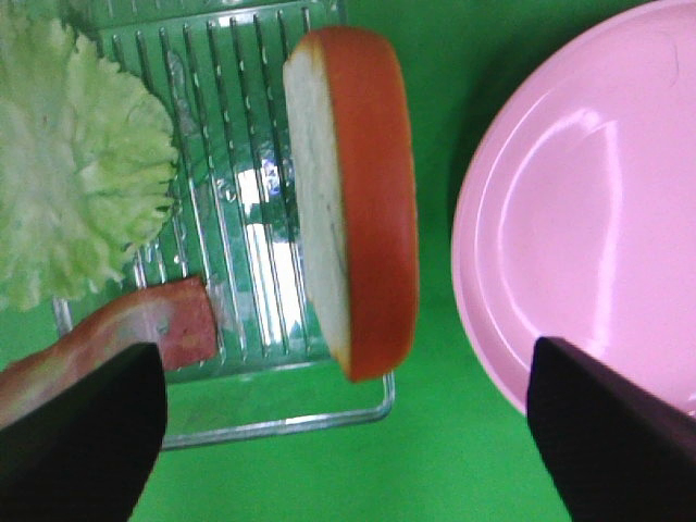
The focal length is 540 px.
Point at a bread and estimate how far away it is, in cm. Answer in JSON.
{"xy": [359, 195], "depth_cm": 12.5}
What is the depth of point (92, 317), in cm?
24.0
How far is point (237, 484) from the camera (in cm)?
29.0
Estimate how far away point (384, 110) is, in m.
0.129
